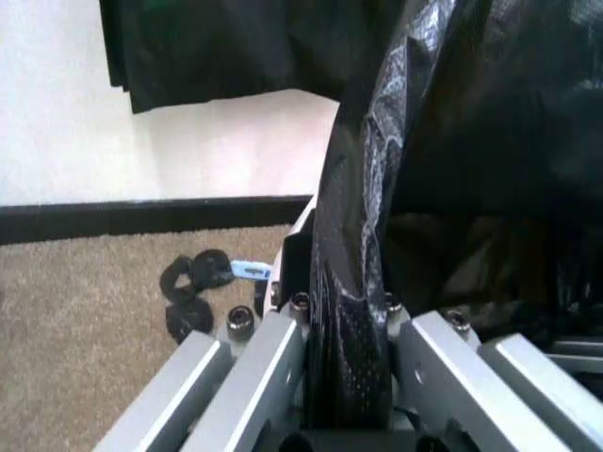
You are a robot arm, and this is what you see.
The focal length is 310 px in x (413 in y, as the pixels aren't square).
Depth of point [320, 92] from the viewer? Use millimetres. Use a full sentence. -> The distance from the camera to point [320, 92] is 419 millimeters.
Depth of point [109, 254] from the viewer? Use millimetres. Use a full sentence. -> The distance from the camera to point [109, 254] is 467 millimeters.
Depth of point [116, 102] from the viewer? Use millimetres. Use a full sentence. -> The distance from the camera to point [116, 102] is 377 millimeters.
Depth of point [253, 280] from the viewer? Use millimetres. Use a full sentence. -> The distance from the camera to point [253, 280] is 511 millimeters.
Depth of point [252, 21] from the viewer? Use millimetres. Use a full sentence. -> The distance from the camera to point [252, 21] is 323 millimeters.
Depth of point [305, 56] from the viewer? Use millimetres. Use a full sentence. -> The distance from the camera to point [305, 56] is 379 millimeters.
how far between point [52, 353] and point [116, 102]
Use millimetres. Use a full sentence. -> The direct distance between point [52, 353] and point [116, 102] works out to 248 millimeters.
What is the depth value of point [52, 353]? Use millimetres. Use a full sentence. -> The depth of point [52, 353] is 377 millimeters.
